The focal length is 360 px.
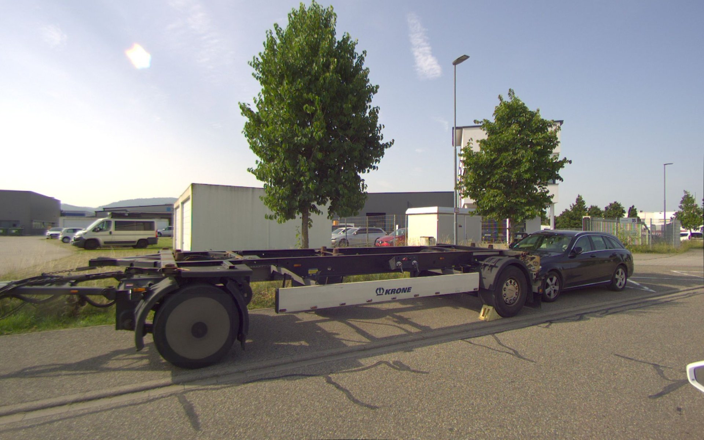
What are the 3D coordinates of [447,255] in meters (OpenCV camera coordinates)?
(1.65, 0.56, 6.38)

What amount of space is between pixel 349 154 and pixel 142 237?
80.6 feet

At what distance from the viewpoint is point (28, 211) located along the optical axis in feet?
213

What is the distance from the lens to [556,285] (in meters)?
7.87

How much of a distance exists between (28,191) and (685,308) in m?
87.5

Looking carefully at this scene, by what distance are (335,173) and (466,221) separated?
11167mm

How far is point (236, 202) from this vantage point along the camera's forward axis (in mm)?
14663

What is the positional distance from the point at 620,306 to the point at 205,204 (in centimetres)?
1325

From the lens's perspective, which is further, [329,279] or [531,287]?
[531,287]

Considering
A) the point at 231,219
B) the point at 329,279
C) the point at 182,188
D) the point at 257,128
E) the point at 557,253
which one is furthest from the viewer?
the point at 182,188

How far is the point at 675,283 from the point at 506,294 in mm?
6994

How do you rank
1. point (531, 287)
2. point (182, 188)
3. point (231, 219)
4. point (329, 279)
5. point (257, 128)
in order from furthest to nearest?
point (182, 188) > point (231, 219) > point (257, 128) > point (531, 287) > point (329, 279)

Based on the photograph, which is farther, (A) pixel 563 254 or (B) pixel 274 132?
(A) pixel 563 254

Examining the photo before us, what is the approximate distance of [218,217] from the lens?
14.3 metres

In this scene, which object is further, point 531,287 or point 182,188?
point 182,188

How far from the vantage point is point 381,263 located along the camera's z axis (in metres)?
5.73

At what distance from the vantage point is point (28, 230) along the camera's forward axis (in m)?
65.0

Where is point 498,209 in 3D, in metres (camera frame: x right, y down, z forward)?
(4.53, -0.38, 11.36)

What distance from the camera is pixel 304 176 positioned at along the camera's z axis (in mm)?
7290

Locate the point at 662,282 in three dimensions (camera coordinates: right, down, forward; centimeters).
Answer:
(843, 158, 988)

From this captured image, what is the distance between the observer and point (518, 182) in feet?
38.9

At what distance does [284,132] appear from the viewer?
280 inches

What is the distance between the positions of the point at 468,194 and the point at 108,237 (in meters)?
24.6
